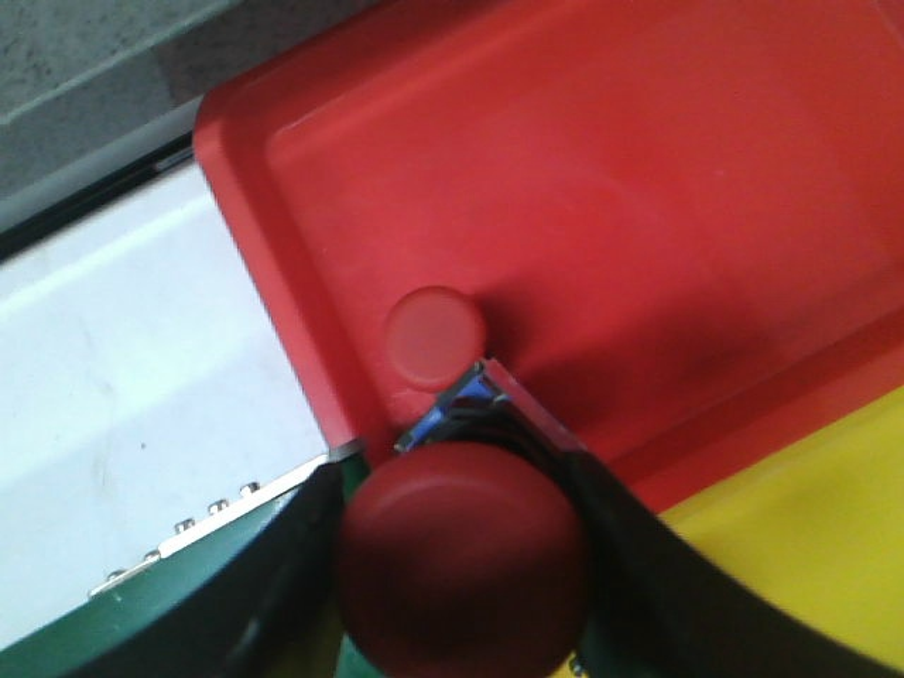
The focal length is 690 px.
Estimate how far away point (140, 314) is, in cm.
34.6
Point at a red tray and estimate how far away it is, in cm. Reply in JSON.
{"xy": [678, 185], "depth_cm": 32.2}
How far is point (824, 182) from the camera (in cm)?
31.4
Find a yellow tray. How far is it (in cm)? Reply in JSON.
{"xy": [812, 537], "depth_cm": 29.4}
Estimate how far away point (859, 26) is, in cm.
32.3
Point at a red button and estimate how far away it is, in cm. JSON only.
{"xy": [465, 558], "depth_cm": 8.6}
